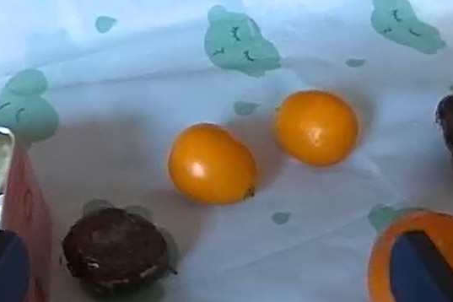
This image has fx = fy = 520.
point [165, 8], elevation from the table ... 2.6 centimeters.
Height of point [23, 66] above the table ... 1.8 centimeters.
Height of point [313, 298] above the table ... 0.0 centimeters.
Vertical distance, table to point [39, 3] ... 4.4 centimeters.
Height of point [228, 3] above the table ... 2.2 centimeters.
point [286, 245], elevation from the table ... 0.0 centimeters.
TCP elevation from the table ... 6.9 centimeters.
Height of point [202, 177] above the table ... 1.7 centimeters.
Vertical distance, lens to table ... 17.4 centimeters.
